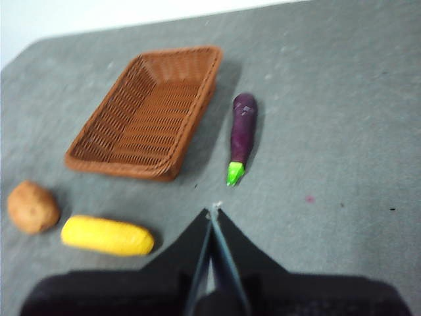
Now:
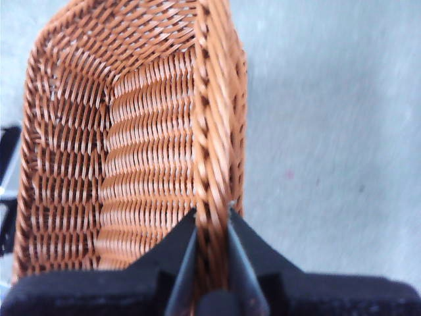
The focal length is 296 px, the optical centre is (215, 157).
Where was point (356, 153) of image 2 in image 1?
[374, 172]
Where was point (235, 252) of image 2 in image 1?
on the gripper
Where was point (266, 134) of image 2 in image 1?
[276, 161]
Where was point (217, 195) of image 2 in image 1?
moved
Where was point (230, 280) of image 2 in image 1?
on the gripper
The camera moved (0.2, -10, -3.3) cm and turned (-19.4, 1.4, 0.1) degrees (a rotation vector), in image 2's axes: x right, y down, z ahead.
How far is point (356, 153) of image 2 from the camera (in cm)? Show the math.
In image 1: (374, 172)
Lens distortion: small
With the camera's turn undone = (374, 172) rotated by (19.4, -1.4, -0.1) degrees = (371, 70)
Shift in y = 70 - 153 = -83 px
Pixels from centre = 70 - 157 = -87 px
Depth = (focal length · move down - pixels from centre · move ahead) / shift = (296 · (-10) - (-87) · (-3.3)) / (-83) = (-2960 - 287.1) / (-83) = -3247.1 / (-83) = 39.1 cm
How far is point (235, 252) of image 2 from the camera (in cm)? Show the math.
In image 1: it moves with the camera, so can't triangulate
Depth by eye ≈ 10.2 cm
